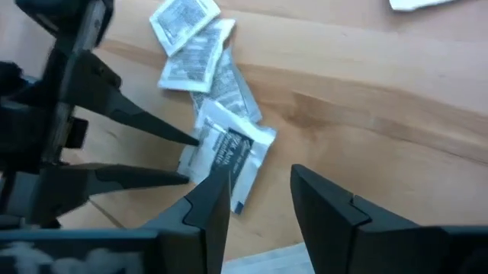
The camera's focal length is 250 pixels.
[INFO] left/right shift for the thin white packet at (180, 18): Left: 6 centimeters
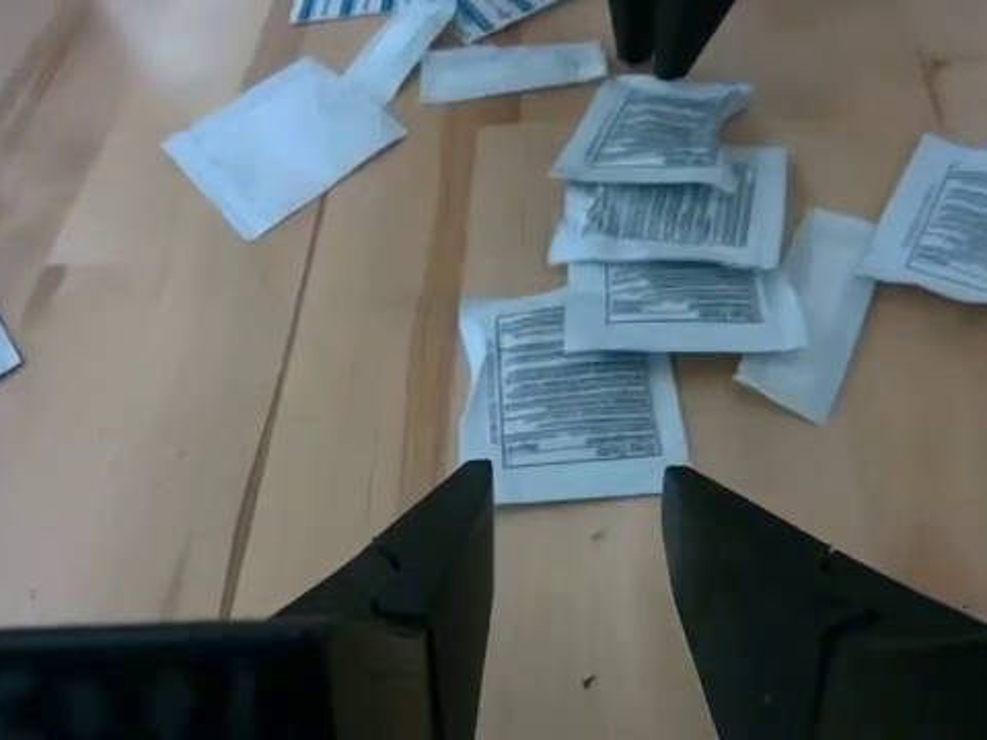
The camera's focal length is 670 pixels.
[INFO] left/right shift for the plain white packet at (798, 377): Right: 5 centimeters
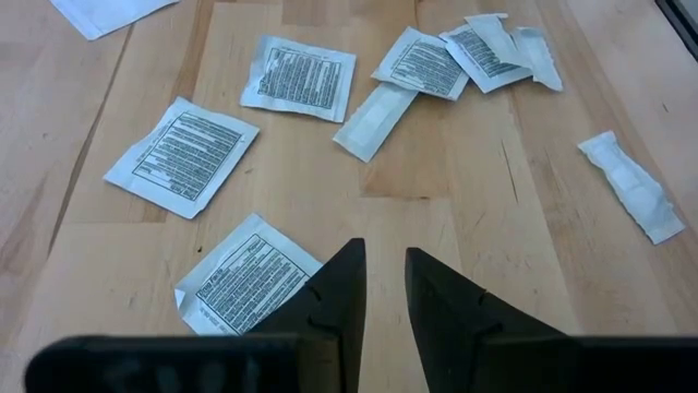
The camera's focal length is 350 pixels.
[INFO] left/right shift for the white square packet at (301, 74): Left: 4 centimeters
